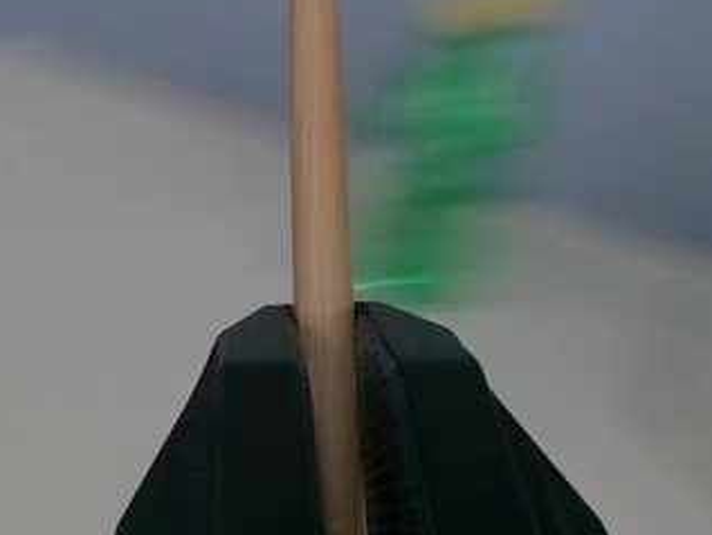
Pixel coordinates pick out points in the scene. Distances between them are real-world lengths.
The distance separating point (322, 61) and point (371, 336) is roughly 4.0 cm.
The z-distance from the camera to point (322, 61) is 11.0 cm.
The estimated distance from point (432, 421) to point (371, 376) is 1.3 cm.
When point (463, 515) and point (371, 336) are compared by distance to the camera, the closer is point (463, 515).
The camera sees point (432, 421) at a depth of 7.3 cm.
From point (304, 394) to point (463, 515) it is 1.6 cm.
